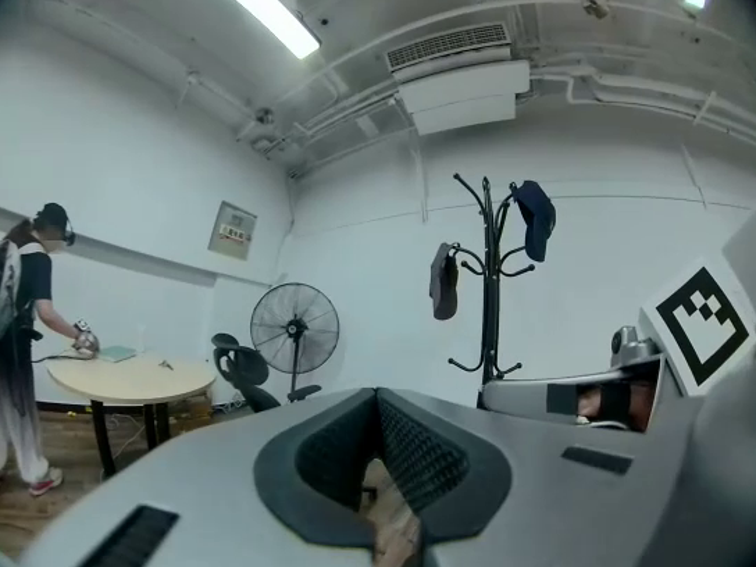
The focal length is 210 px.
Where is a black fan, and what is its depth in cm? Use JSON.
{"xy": [293, 320], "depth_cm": 181.8}
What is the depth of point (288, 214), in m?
2.744
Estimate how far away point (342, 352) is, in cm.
189.9
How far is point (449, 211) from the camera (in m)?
1.783
